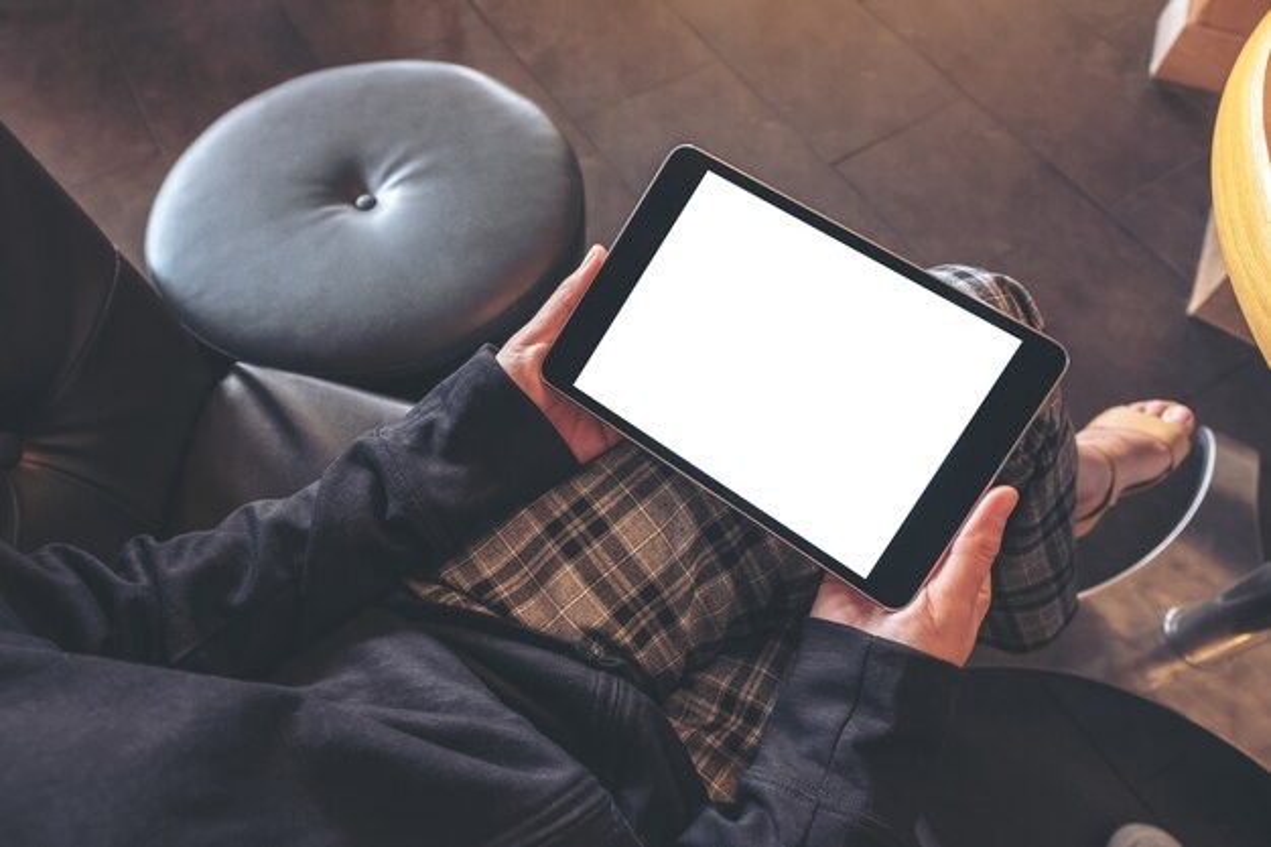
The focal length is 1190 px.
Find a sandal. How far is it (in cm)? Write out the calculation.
Location: (1148, 429)
Edge pixels: (1075, 535), (1160, 419)
Span in pixels = √((1160 - 1075)² + (535 - 419)²) = 144 px
Actual span ≈ 9.8 cm
Depth = focal length · actual span / span in pixels = 1190 · 9.8 / 144 = 81.0 cm
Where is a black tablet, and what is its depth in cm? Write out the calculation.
Location: (803, 374)
Edge pixels: (608, 261), (989, 480)
Span in pixels = √((989 - 608)² + (480 - 261)²) = 439 px
Actual span ≈ 21.0 cm
Depth = focal length · actual span / span in pixels = 1190 · 21.0 / 439 = 56.9 cm
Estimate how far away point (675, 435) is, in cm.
58.2
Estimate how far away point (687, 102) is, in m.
1.074
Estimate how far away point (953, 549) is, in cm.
54.1
